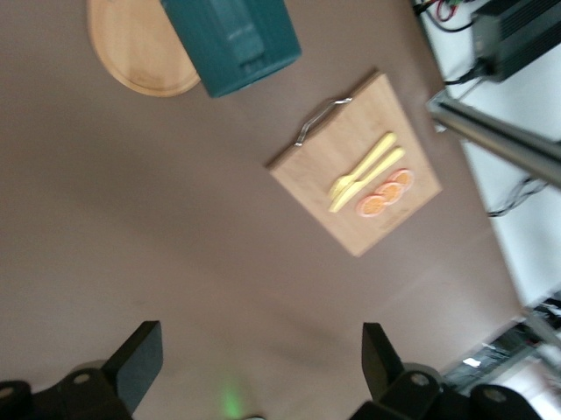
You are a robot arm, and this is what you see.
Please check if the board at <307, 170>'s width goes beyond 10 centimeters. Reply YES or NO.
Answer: YES
